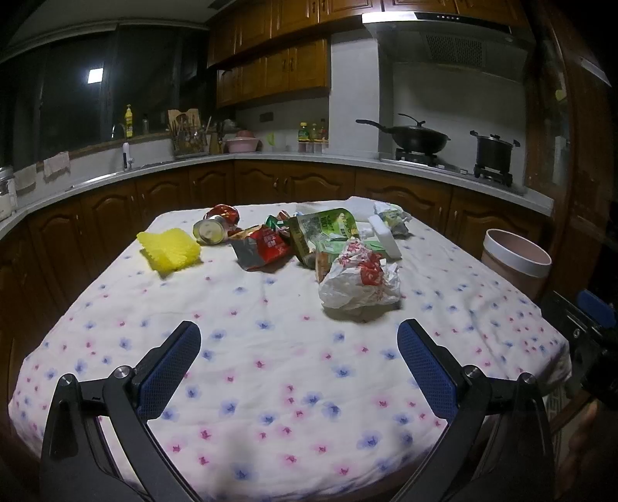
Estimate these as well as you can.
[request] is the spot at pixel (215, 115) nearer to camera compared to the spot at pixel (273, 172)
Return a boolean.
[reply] false
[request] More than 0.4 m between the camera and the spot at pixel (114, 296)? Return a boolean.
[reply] false
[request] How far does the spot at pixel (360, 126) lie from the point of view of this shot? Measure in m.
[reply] approx. 1.24 m
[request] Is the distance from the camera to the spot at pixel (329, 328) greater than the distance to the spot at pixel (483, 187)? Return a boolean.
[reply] false
